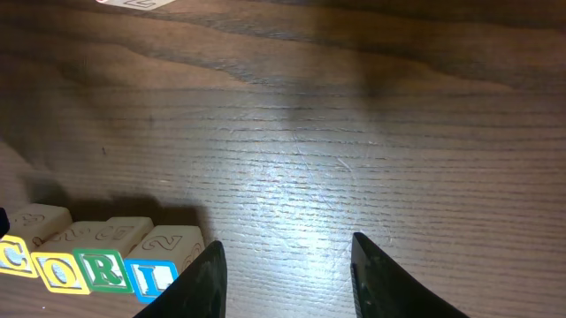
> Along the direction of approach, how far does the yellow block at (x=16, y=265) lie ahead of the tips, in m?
Roughly 0.051 meters ahead of the tips.
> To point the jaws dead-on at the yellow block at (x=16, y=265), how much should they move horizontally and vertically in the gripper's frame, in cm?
Go 15.3 centimeters left and 5.5 centimeters down.
